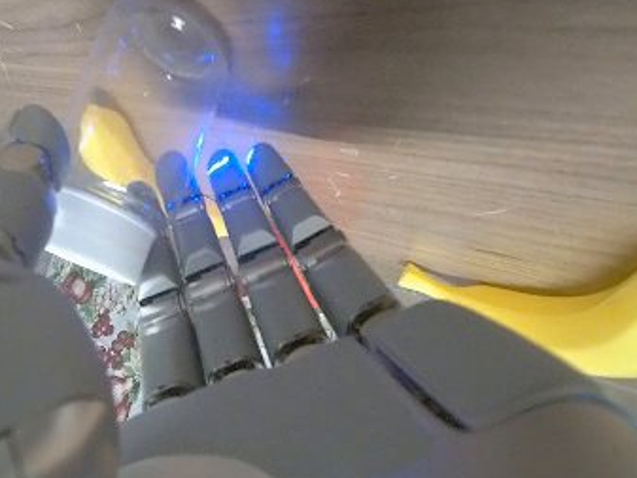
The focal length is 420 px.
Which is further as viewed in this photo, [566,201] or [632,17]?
[566,201]

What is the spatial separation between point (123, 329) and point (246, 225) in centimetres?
73.5

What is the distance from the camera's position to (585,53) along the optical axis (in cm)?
11.3

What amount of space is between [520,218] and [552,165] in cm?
4.2

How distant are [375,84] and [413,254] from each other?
0.15 metres

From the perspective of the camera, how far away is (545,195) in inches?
6.75

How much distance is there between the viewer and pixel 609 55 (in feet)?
0.36

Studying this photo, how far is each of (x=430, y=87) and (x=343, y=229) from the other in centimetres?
15.1

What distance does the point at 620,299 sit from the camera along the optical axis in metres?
0.18

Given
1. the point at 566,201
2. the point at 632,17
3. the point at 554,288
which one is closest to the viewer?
the point at 632,17

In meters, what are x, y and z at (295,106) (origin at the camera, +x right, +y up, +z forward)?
(-0.010, 0.047, 0.168)

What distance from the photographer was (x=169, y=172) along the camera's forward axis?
130 millimetres

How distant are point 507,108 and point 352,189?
0.307 feet

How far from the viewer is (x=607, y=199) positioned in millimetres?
162

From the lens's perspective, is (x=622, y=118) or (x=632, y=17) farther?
(x=622, y=118)

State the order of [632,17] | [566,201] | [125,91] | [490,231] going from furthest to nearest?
[490,231], [566,201], [125,91], [632,17]

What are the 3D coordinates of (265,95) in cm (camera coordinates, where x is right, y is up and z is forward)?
(-2.2, 5.1, 16.7)

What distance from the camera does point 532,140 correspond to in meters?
0.14

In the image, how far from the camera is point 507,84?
127 mm

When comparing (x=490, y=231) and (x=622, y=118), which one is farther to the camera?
(x=490, y=231)

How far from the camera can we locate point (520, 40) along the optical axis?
11.3cm

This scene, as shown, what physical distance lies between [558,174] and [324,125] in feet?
0.26

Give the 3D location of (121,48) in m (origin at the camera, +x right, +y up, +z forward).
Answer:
(-0.060, 0.054, 0.123)
